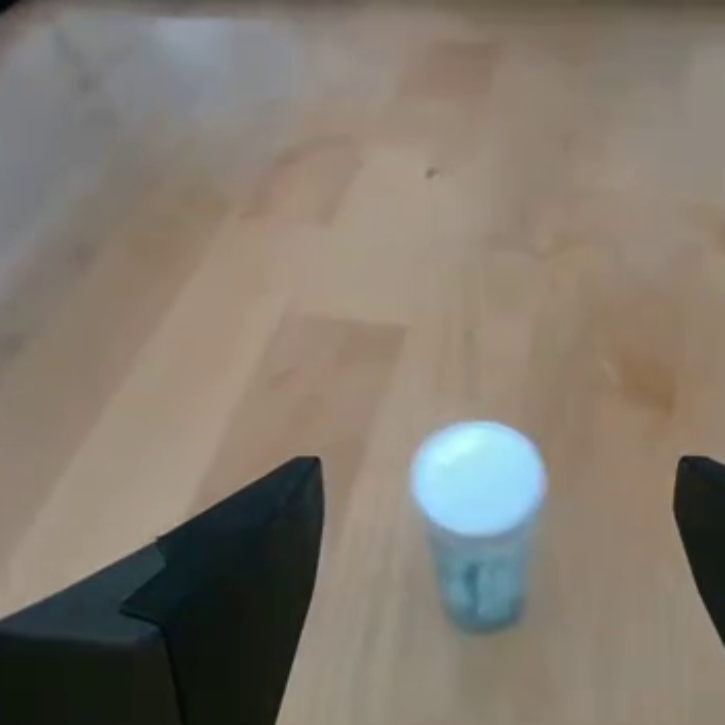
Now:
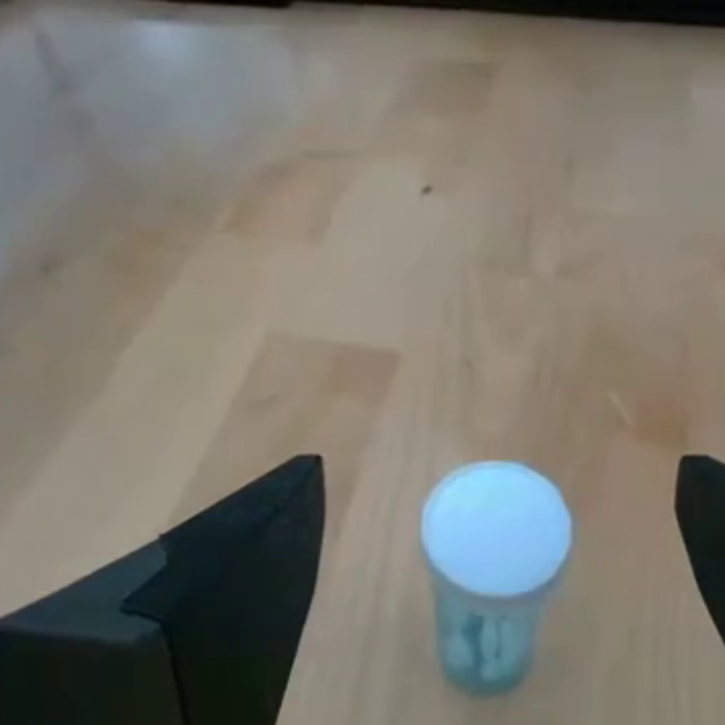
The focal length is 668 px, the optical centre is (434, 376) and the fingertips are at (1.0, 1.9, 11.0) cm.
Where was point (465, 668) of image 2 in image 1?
[464, 608]
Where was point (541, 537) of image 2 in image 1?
[515, 483]
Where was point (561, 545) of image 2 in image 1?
[533, 491]
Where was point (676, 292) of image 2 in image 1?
[668, 262]
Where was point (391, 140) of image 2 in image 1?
[397, 124]
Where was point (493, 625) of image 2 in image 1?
[488, 571]
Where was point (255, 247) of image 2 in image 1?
[270, 231]
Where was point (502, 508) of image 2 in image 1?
[482, 460]
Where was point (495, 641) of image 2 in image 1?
[490, 585]
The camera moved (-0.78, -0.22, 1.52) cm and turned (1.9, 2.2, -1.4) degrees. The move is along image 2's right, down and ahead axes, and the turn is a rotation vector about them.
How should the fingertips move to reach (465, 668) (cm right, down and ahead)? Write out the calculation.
Match in image 1: (464, 608)
Lens distortion: small
Corrected for the turn = (464, 608) rotated by (-1.9, -2.2, 1.4) degrees = (433, 633)
Parallax in y = 633 - 668 = -35 px
Pixels from centre = 633 - 376 = 257 px
Depth = (focal length * move down - pixels from centre * move ahead) / parallax = (668 * (-0.22) - 257 * 1.52) / (-35) = (-146.96 - 390.64) / (-35) = -537.6 / (-35) = 15.4 cm
Right of the camera = (x - centre x) * depth / focal length = (465 - 434) * 15.4 / 668 = 0.7 cm
Down from the camera = (y - centre y) * depth / focal length = (668 - 376) * 15.4 / 668 = 6.7 cm
From the fingertips = (right, down, depth) - fingertips = (0.7, 6.7, 15.4) - (1.0, 1.9, 11.0) = (-0.3, 4.8, 4.4) cm
Would the fingertips close on that exact spot? no
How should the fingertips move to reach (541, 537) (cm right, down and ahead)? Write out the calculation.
Match in image 1: (515, 483)
Lens distortion: small
Corrected for the turn = (515, 483) rotated by (-1.9, -2.2, 1.4) degrees = (487, 507)
Parallax in x = 487 - 541 = -54 px
Pixels from centre = 487 - 434 = 53 px
Depth = (focal length * move right - pixels from centre * move ahead) / parallax = (668 * (-0.78) - 53 * 1.52) / (-54) = (-521.04 - 80.56) / (-54) = -601.6 / (-54) = 11.1 cm
Right of the camera = (x - centre x) * depth / focal length = (541 - 434) * 11.1 / 668 = 1.8 cm
Down from the camera = (y - centre y) * depth / focal length = (537 - 376) * 11.1 / 668 = 2.7 cm
From the fingertips = (right, down, depth) - fingertips = (1.8, 2.7, 11.1) - (1.0, 1.9, 11.0) = (0.8, 0.8, 0.1) cm
Would the fingertips close on that exact spot? yes
